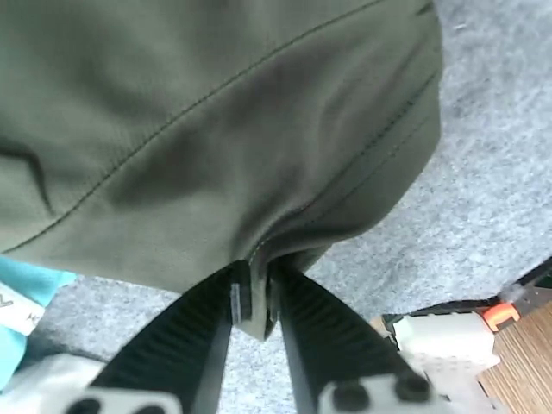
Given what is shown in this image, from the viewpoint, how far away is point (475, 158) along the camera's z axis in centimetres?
15.5

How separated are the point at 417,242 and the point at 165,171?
121mm

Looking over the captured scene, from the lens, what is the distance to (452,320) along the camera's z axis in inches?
8.83

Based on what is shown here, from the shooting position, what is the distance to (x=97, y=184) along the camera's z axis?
118 mm

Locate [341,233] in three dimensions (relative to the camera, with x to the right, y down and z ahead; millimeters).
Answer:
(26, 10, 150)

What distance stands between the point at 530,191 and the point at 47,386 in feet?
0.733

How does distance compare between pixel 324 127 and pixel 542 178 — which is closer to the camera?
pixel 324 127

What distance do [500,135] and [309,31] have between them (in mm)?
92

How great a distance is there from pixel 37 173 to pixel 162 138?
38mm

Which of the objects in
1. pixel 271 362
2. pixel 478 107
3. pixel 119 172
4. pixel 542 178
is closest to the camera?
pixel 119 172

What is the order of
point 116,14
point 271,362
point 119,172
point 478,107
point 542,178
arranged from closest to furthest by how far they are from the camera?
point 116,14, point 119,172, point 478,107, point 542,178, point 271,362

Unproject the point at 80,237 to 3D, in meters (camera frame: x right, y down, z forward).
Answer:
(-0.062, 0.009, 0.124)

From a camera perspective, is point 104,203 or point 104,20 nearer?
point 104,20

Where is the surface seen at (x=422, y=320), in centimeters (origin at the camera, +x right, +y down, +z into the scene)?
(8.3, 6.3, 22.0)

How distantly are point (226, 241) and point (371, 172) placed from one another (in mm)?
59

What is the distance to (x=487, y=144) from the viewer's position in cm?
15.2

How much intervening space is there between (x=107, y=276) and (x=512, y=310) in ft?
0.735

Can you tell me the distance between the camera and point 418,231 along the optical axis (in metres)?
0.177

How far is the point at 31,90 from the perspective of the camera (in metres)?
0.100

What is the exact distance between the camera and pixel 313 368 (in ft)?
0.274

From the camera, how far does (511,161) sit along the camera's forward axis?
0.161 m

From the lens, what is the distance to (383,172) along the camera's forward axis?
0.141 meters
